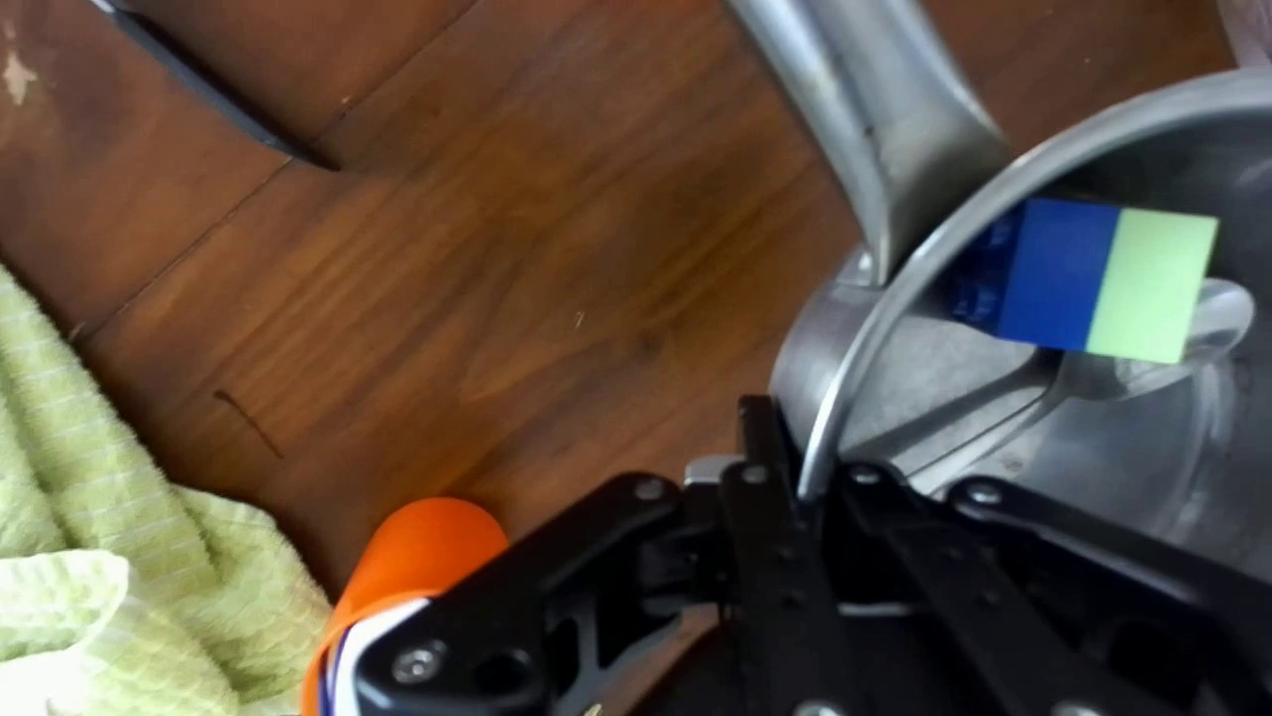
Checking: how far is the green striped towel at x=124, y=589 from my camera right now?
21.9 cm
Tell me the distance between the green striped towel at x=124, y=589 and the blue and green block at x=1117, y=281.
26.8 cm
